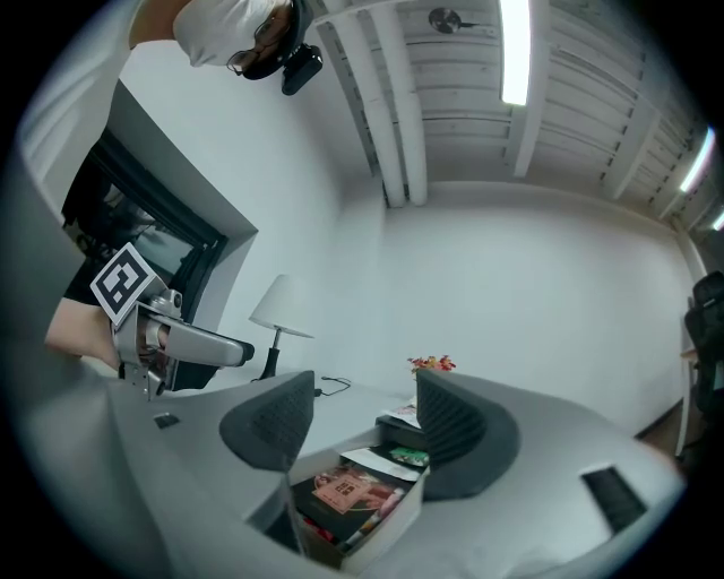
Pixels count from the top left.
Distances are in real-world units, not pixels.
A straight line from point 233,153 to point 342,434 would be 104 cm long.
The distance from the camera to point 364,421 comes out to 36 cm.
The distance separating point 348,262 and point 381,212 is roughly 64 cm.
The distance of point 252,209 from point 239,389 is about 85 cm.
